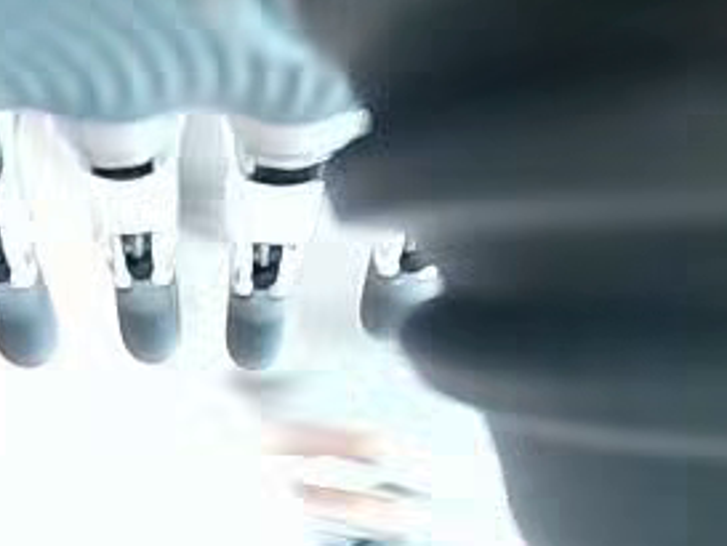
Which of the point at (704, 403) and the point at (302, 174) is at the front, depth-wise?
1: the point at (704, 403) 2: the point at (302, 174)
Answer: 1
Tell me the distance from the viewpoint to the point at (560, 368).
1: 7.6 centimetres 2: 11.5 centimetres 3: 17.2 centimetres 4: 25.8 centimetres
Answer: 1
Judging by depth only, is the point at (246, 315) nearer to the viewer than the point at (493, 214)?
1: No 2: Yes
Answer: 1
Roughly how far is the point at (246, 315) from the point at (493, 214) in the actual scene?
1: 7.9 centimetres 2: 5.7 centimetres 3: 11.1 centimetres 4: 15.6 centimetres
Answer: 3
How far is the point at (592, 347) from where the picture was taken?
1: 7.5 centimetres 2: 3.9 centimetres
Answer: 1
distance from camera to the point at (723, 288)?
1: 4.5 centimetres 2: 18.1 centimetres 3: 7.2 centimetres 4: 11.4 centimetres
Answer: 3
